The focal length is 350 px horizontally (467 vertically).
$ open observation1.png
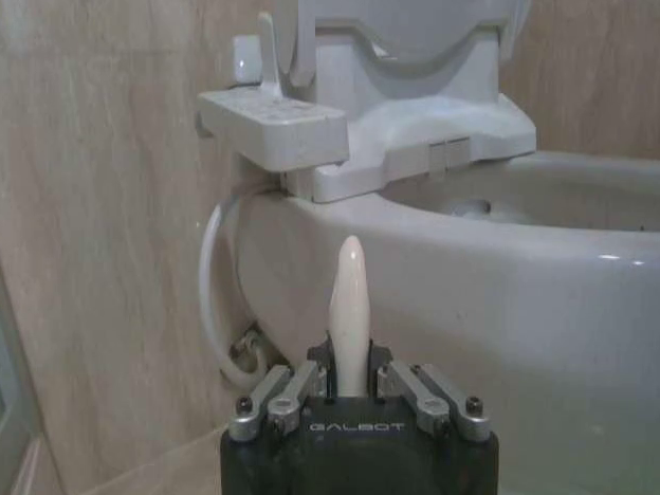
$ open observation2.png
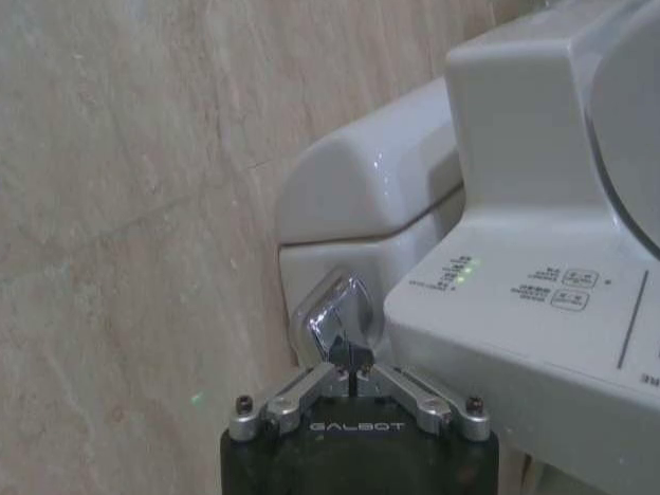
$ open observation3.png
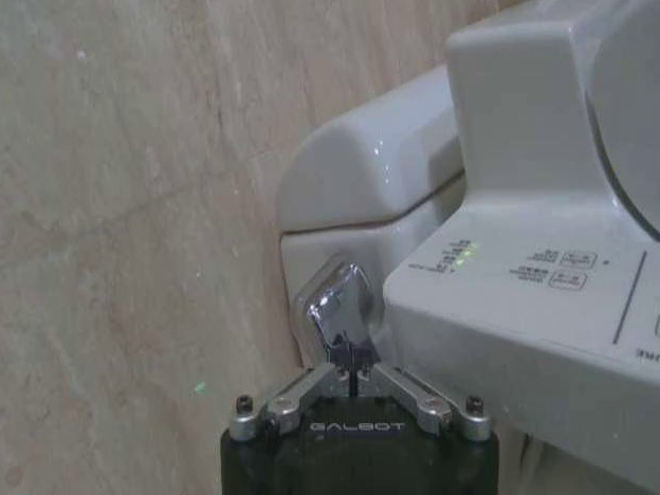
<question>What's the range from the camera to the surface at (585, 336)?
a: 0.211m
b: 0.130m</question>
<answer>b</answer>
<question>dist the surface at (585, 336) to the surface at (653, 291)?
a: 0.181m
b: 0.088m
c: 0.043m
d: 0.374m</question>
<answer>c</answer>
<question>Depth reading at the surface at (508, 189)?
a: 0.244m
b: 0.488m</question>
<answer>a</answer>
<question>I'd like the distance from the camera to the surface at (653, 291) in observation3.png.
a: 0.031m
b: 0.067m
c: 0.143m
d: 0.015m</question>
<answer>c</answer>
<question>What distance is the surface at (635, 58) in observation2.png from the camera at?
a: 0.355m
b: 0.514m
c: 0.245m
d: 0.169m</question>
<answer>d</answer>
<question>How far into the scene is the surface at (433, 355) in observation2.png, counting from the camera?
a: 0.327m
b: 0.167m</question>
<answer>b</answer>
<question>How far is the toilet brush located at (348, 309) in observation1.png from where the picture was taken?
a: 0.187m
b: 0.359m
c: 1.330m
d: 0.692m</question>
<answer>a</answer>
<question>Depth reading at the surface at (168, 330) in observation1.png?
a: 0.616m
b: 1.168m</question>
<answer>a</answer>
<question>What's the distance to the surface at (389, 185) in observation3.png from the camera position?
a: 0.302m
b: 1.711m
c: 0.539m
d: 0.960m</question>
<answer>a</answer>
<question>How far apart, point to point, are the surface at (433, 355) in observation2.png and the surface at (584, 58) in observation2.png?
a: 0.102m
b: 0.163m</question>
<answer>b</answer>
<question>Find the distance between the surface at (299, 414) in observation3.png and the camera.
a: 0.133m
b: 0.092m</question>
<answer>a</answer>
